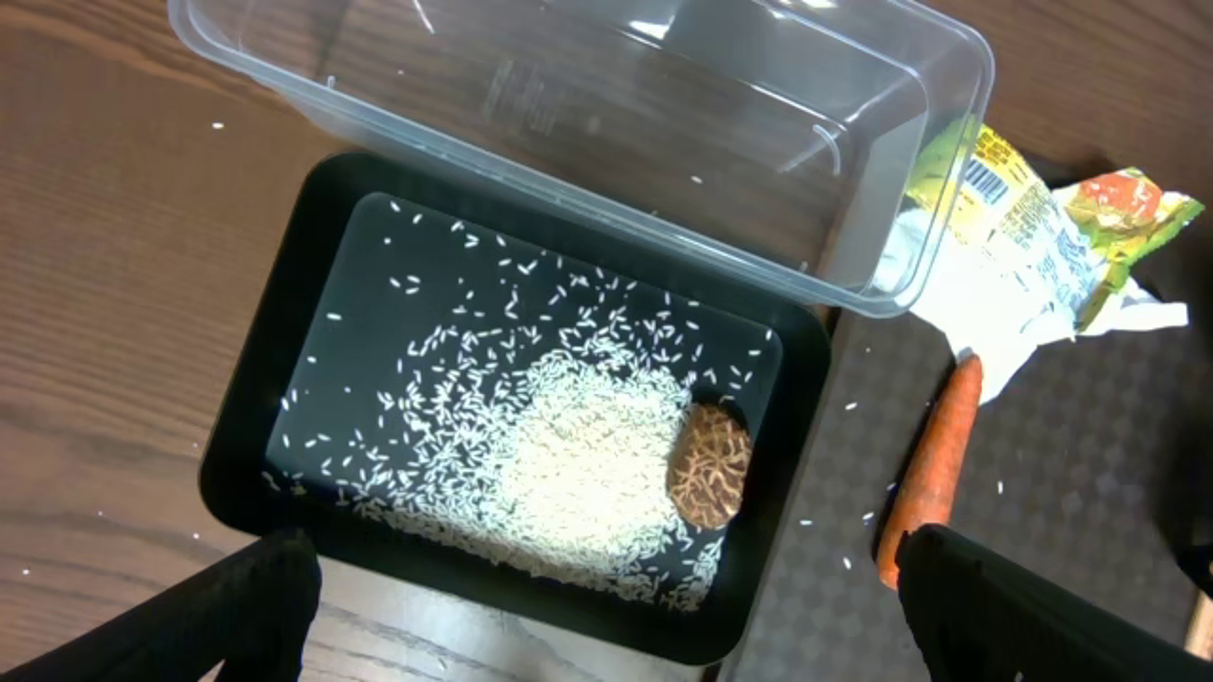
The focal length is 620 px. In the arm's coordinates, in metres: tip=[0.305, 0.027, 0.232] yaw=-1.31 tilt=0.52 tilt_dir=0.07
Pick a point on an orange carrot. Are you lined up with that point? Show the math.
Orange carrot: pixel (929, 484)
Where the gripper would land: (563, 425)
Gap right in the picture ≈ 0.197 m
Gap up in the picture ≈ -0.030 m
Picture right, in the arm's axes = (cos(yaw), sin(yaw)) = (cos(-1.31), sin(-1.31)) = (0.258, -0.966)
Picture up, in the arm's axes = (-sin(yaw), cos(yaw)) = (0.966, 0.258)
Move = gap right × picture right + gap up × picture up = 0.197 × (0.258, -0.966) + (-0.030) × (0.966, 0.258) = (0.022, -0.198) m
New position = tip + move = (0.305, 0.027) + (0.022, -0.198) = (0.327, -0.171) m
Distance to move = √(0.022² + (-0.198)²) = 0.199 m
Lined up (within 0.02 m)? 0.199 ≥ 0.02, so no
